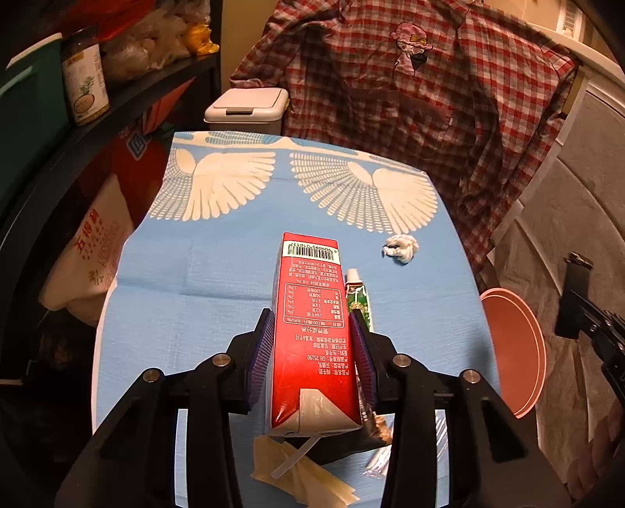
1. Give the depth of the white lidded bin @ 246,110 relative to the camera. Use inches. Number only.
18.3
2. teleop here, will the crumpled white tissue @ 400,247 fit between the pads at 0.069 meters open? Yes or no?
yes
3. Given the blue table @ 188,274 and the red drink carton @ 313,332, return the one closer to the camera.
red drink carton
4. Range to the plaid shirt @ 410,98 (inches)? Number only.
19.3
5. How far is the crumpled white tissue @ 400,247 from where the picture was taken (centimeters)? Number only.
29.9
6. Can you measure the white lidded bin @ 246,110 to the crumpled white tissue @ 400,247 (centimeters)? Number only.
45.0
